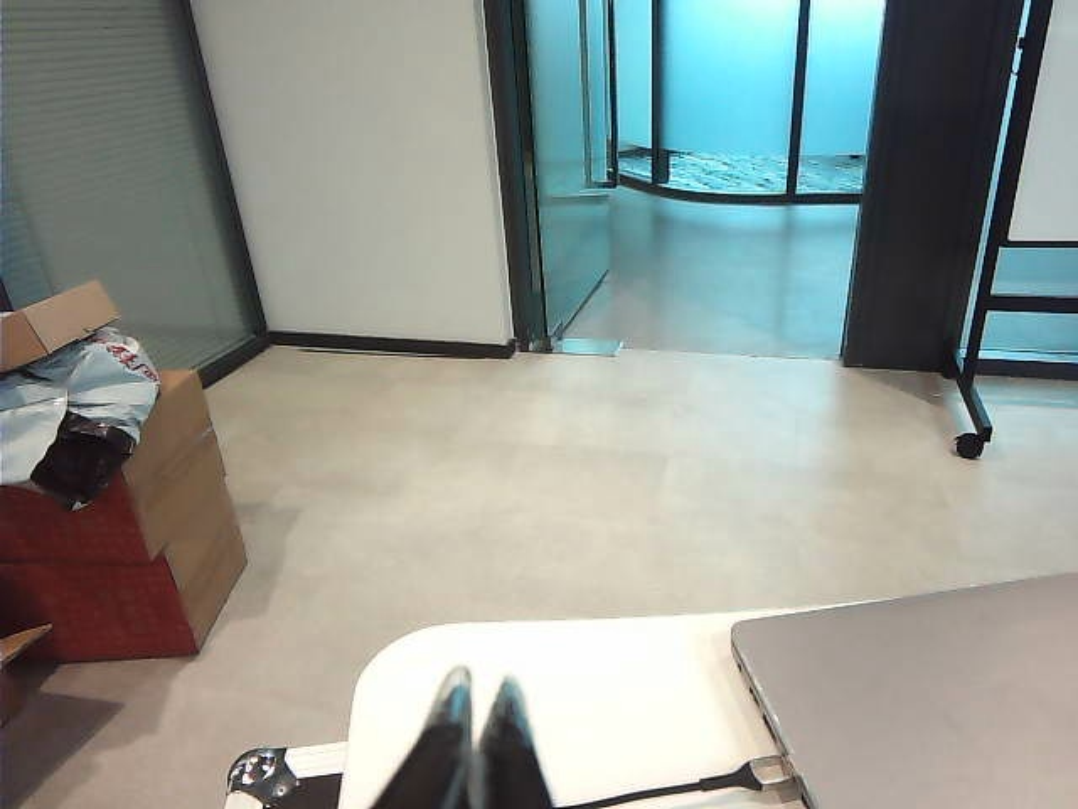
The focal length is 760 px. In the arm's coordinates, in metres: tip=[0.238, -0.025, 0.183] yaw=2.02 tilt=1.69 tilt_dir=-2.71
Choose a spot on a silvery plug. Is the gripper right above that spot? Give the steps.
Silvery plug: pixel (772, 774)
Where the gripper would land: below the image
Error right in the image ≈ 0.088 m
Error up in the image ≈ 0.183 m
Image right, in the arm's axes = (cos(yaw), sin(yaw)) = (cos(2.02), sin(2.02)) = (-0.434, 0.901)
Image up, in the arm's axes = (-sin(yaw), cos(yaw)) = (-0.901, -0.434)
Move = error right × image right + error up × image up = 0.088 × (-0.434, 0.901) + 0.183 × (-0.901, -0.434) = (-0.203, 0.000) m
Target = tip + move = (0.238, -0.025) + (-0.203, 0.000) = (0.035, -0.025) m
Length of the move = √((-0.203)² + 0.000²) = 0.203 m
Lined up (within 0.02 m)? 0.203 ≥ 0.02, so no
